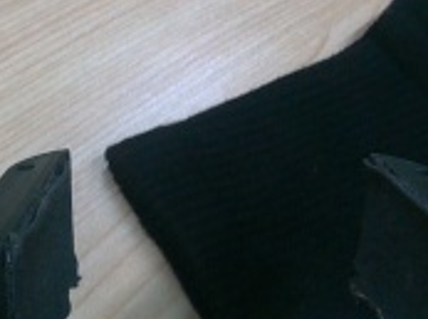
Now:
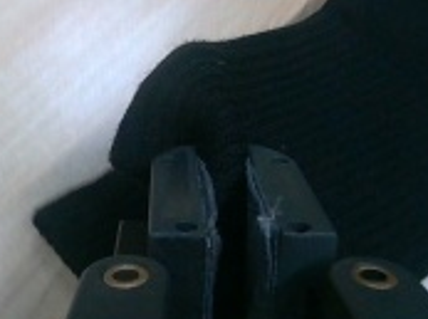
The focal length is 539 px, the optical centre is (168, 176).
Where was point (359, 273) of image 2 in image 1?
on the gripper
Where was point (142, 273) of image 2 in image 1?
on the gripper
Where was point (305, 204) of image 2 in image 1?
on the gripper
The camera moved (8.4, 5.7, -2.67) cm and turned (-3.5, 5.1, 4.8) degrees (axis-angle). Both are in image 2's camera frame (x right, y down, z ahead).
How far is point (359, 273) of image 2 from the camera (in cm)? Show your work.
In image 1: it moves with the camera, so can't triangulate
Depth by eye ≈ 7.4 cm
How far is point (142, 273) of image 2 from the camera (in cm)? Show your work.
In image 1: it moves with the camera, so can't triangulate
Depth by eye ≈ 7.4 cm
